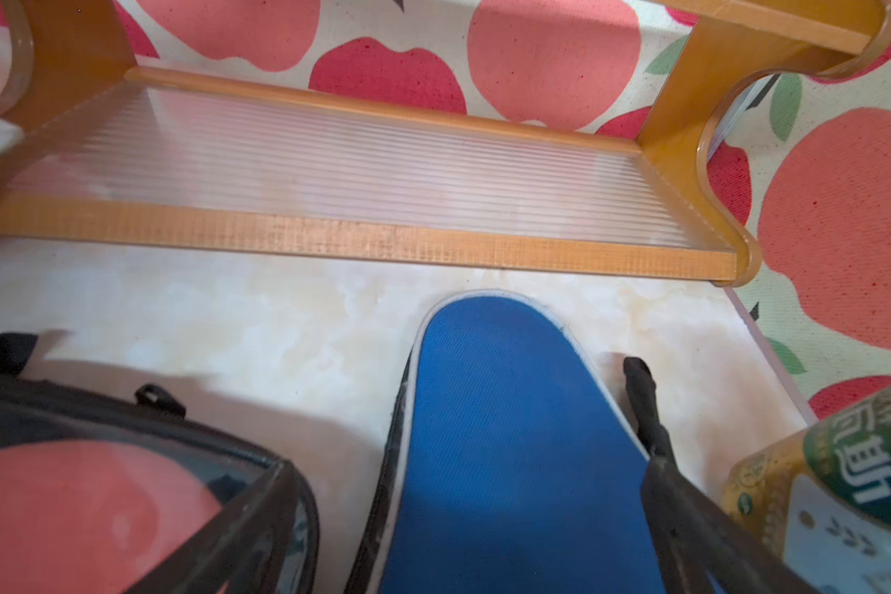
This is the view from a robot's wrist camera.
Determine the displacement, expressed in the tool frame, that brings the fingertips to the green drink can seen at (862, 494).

right by 5.0 inches, down by 0.8 inches, forward by 0.5 inches

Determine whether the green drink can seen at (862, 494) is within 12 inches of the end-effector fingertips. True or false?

true

